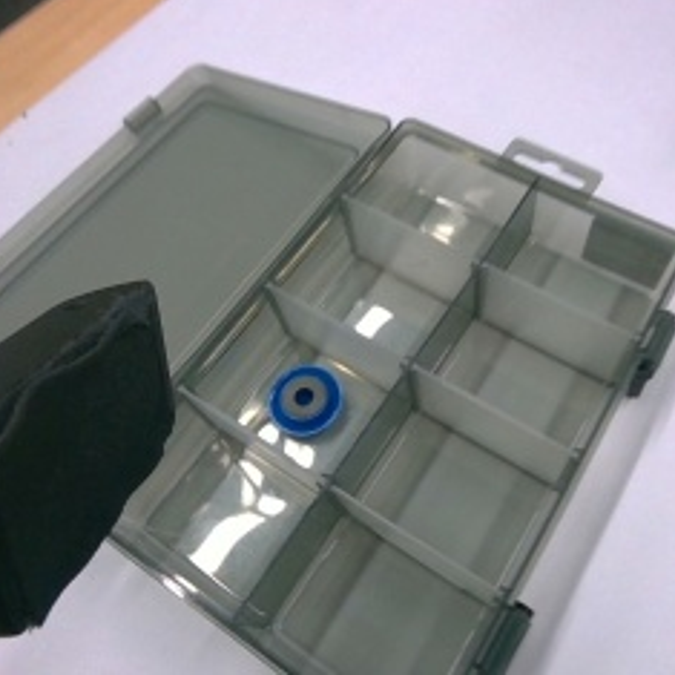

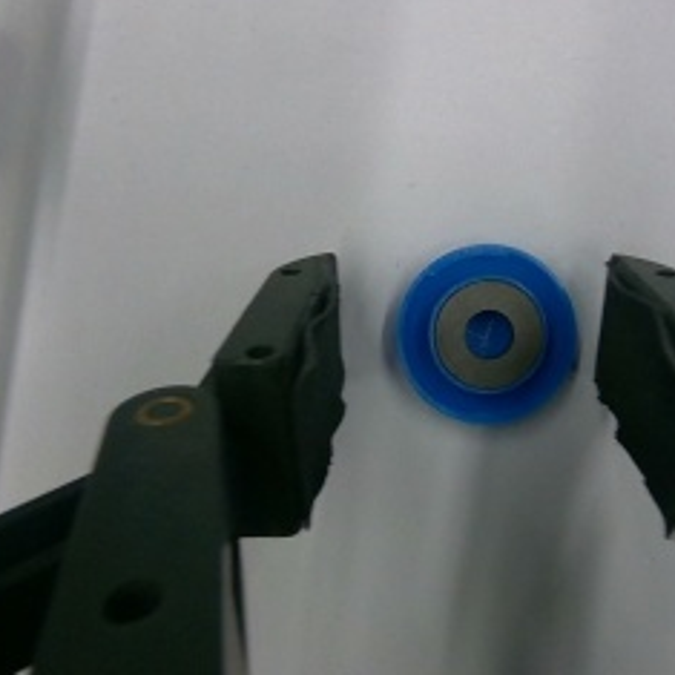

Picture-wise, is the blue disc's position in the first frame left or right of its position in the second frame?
left
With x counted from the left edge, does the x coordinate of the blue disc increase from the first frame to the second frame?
yes
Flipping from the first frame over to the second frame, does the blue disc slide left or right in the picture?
right
